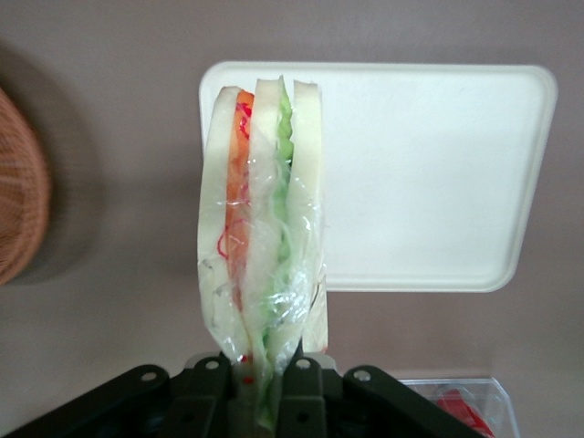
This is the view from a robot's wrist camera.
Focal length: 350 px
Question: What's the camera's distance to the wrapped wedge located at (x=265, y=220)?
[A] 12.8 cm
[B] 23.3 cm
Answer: [A] 12.8 cm

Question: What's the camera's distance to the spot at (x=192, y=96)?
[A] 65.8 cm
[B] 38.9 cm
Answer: [B] 38.9 cm

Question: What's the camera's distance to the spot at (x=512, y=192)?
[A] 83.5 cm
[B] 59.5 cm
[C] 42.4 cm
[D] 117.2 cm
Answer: [C] 42.4 cm

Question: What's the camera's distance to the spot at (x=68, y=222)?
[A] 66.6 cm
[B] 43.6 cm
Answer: [B] 43.6 cm

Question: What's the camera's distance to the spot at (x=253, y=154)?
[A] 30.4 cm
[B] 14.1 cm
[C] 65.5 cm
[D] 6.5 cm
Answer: [B] 14.1 cm

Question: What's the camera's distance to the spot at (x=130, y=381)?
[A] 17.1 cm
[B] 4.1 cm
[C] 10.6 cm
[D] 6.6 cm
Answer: [C] 10.6 cm

